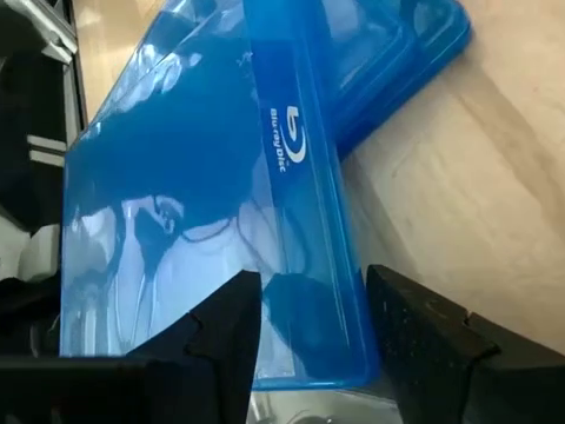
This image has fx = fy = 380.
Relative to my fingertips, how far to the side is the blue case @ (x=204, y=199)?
3.8 centimetres left, roughly.
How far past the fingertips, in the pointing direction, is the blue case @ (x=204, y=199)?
Around 3.6 centimetres forward.
